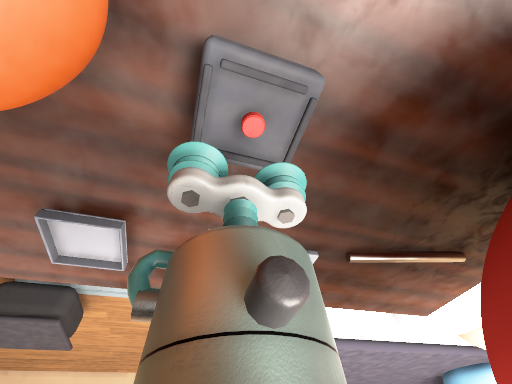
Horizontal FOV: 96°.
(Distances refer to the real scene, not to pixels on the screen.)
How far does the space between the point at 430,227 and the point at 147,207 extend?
37.9cm

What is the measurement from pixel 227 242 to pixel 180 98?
6.88 inches

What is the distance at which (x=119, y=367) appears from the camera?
8.895 feet

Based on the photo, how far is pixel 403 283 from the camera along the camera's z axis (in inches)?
16.45

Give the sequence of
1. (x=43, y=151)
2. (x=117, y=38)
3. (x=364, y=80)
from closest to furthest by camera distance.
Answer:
(x=117, y=38) < (x=364, y=80) < (x=43, y=151)

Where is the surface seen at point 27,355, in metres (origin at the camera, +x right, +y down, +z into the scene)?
(-2.316, 1.657, 2.338)

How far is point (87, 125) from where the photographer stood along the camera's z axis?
0.683 feet

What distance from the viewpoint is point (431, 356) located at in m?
1.131

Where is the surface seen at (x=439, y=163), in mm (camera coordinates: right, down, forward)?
(205, -32, 257)

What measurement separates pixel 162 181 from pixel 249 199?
17.1 centimetres

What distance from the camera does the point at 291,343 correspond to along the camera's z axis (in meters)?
0.046

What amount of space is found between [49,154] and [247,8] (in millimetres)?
224

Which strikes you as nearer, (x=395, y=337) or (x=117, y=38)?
(x=117, y=38)

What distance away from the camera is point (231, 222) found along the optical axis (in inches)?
3.82

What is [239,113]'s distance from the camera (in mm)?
177

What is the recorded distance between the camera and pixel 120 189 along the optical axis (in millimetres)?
254

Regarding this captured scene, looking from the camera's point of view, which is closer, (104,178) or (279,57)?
(279,57)

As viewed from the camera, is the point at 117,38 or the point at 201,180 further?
the point at 117,38

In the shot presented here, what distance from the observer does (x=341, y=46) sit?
0.182 meters

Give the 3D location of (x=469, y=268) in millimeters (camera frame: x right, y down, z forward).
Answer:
(370, 132, 399)

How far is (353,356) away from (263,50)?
51.66 inches

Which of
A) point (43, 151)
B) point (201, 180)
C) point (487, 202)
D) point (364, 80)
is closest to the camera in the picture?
point (201, 180)

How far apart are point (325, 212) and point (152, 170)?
210 mm
